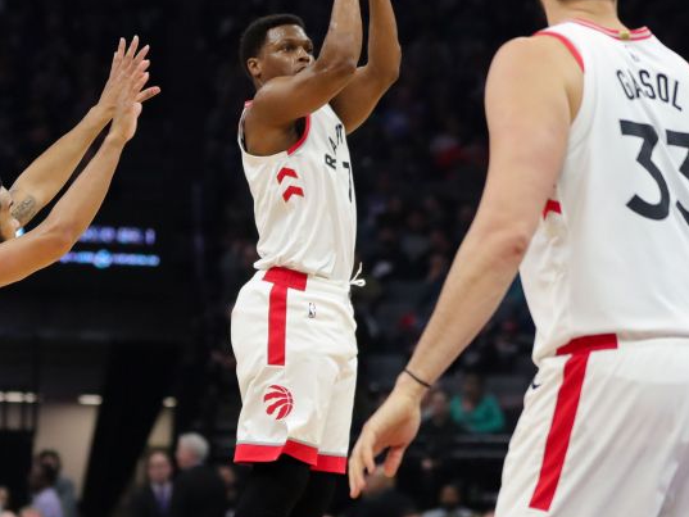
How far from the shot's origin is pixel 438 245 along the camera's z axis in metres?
22.2

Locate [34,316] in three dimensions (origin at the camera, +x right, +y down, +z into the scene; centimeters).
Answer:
(-374, 69, 2495)

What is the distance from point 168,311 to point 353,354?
58.0 feet

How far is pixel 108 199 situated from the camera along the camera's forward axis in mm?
24500

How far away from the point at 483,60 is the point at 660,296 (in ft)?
73.0

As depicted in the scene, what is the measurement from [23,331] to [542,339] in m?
20.5

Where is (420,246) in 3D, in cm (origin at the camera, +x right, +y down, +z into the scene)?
(83, -13, 2283)

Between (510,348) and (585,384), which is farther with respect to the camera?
(510,348)

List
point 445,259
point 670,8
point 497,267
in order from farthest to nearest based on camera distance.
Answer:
point 670,8
point 445,259
point 497,267

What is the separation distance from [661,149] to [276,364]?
296 centimetres

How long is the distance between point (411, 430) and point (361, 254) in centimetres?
1869

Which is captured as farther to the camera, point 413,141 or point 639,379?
point 413,141

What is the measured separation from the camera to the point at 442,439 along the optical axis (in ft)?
61.4

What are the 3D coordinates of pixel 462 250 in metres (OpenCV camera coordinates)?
(0.26, -0.02, 4.60)

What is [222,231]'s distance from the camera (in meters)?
24.7

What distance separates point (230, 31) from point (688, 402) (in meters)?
23.2

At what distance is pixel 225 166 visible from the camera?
2531 centimetres

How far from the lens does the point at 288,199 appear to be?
762 cm

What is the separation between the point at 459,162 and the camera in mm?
24926

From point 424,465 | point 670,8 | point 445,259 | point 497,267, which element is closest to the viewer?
point 497,267

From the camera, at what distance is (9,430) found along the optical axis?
2184 cm

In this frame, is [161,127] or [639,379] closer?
[639,379]

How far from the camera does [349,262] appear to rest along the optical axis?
305 inches
